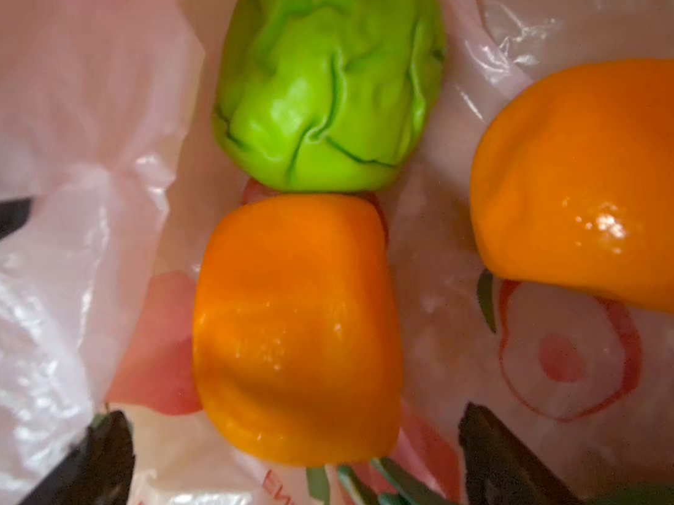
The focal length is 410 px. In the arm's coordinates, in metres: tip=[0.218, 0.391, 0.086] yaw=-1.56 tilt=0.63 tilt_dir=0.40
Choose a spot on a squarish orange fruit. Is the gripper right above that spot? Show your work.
Squarish orange fruit: pixel (298, 330)
Spot straight below the gripper: (300, 418)
Offset right in the image ~ 0.000 m
Offset up in the image ~ 0.020 m
Image right, in the arm's axes = (cos(yaw), sin(yaw)) = (cos(-1.56), sin(-1.56)) = (0.011, -1.000)
Image up, in the arm's axes = (-sin(yaw), cos(yaw)) = (1.000, 0.011)
Move = offset right * image right + offset up * image up = 0.000 * (0.011, -1.000) + 0.020 * (1.000, 0.011) = (0.020, 0.000) m
New position = tip + move = (0.218, 0.391) + (0.020, 0.000) = (0.238, 0.391) m
Length of the move = sqrt(0.020**2 + 0.000**2) = 0.02000 m
Lined up (within 0.02 m)? 0.02000 >= 0.02, so no
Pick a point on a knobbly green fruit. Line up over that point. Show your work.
Knobbly green fruit: pixel (329, 72)
Spot straight below the gripper: (300, 418)
Offset right in the image ~ 0.008 m
Offset up in the image ~ 0.081 m
Image right, in the arm's axes = (cos(yaw), sin(yaw)) = (cos(-1.56), sin(-1.56)) = (0.011, -1.000)
Image up, in the arm's axes = (-sin(yaw), cos(yaw)) = (1.000, 0.011)
Move = offset right * image right + offset up * image up = 0.008 * (0.011, -1.000) + 0.081 * (1.000, 0.011) = (0.081, -0.007) m
New position = tip + move = (0.218, 0.391) + (0.081, -0.007) = (0.299, 0.384) m
Length of the move = sqrt(0.081**2 + (-0.007)**2) = 0.081 m
Already lined up (within 0.02 m)? 0.081 >= 0.02, so no
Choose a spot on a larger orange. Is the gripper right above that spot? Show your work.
Larger orange: pixel (666, 195)
Spot straight below the gripper: (300, 418)
Offset right in the image ~ 0.076 m
Offset up in the image ~ 0.048 m
Image right, in the arm's axes = (cos(yaw), sin(yaw)) = (cos(-1.56), sin(-1.56)) = (0.011, -1.000)
Image up, in the arm's axes = (-sin(yaw), cos(yaw)) = (1.000, 0.011)
Move = offset right * image right + offset up * image up = 0.076 * (0.011, -1.000) + 0.048 * (1.000, 0.011) = (0.049, -0.075) m
New position = tip + move = (0.218, 0.391) + (0.049, -0.075) = (0.267, 0.316) m
Length of the move = sqrt(0.049**2 + (-0.075)**2) = 0.090 m
Lined up (within 0.02 m)? 0.090 >= 0.02, so no
